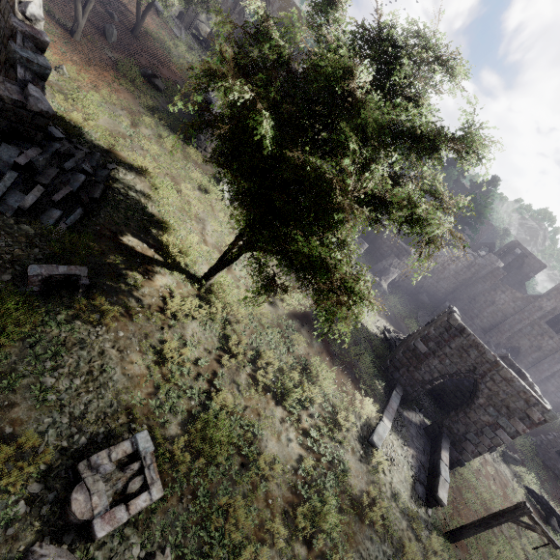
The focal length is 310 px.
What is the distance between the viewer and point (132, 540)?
582 cm

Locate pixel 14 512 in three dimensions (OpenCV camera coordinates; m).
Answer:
(-4.47, 3.91, 5.01)

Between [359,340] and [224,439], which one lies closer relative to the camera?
[224,439]

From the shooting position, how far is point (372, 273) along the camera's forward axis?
29224 mm

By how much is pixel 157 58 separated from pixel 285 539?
29.0m

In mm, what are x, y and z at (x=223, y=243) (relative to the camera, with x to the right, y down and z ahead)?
(-2719, -1716, 14719)

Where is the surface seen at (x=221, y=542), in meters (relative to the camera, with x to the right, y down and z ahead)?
(-1.35, 6.02, 6.94)

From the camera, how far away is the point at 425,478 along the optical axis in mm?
13396

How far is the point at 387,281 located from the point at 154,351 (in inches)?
1005

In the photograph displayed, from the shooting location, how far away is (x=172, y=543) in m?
6.23

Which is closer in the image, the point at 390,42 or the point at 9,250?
the point at 390,42

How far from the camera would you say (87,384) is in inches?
273

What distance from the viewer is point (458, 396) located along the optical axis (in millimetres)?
20673

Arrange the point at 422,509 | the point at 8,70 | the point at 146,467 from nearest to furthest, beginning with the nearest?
the point at 146,467, the point at 8,70, the point at 422,509

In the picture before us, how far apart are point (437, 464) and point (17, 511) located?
1497cm

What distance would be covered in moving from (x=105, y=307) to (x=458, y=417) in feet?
55.2

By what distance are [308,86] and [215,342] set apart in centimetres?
827

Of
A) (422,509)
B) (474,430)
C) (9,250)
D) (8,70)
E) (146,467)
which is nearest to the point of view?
(146,467)

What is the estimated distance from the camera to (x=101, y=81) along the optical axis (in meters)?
15.9

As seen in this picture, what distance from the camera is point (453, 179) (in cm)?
7101

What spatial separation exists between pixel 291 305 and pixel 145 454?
30.7ft

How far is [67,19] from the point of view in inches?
660
